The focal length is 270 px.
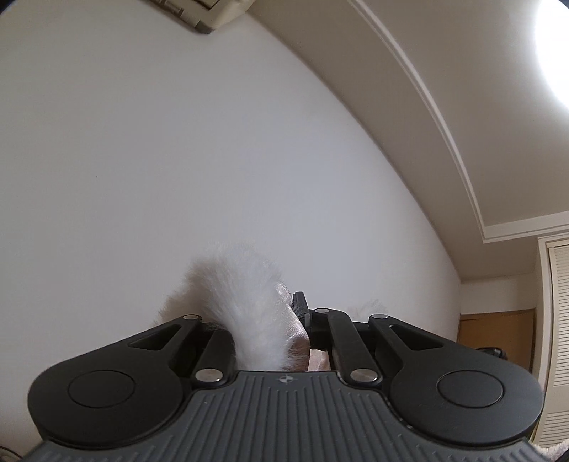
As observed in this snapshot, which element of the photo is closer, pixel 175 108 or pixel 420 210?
pixel 175 108

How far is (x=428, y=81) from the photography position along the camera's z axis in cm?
86.7

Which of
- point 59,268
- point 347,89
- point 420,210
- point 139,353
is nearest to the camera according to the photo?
point 139,353

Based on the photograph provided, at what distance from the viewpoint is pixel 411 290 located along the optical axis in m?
1.214

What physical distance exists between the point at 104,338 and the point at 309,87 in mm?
1043

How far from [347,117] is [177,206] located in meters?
0.843

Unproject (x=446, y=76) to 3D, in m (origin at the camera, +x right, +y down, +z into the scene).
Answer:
(0.676, -0.665, 0.811)

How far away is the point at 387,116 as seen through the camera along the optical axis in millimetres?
1038

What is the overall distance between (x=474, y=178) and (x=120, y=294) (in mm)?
1644

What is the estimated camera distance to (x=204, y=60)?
0.636 meters

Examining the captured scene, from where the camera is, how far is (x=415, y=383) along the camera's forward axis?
5.3cm

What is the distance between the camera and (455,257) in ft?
5.674

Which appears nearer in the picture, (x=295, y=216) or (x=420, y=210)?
(x=295, y=216)

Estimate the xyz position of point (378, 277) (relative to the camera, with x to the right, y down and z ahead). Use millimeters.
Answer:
(376, 177, 1022)

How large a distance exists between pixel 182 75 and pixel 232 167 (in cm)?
30.9

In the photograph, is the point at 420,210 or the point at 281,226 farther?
the point at 420,210

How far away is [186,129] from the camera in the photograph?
1.940 feet

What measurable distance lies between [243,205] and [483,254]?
1.862 metres

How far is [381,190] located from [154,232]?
3.138ft

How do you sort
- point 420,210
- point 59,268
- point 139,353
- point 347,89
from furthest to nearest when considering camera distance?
point 420,210 > point 347,89 > point 59,268 > point 139,353

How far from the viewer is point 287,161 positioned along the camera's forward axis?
789 mm

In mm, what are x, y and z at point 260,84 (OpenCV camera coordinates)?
(-83, -491, 764)

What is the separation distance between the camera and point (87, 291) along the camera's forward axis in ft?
1.334
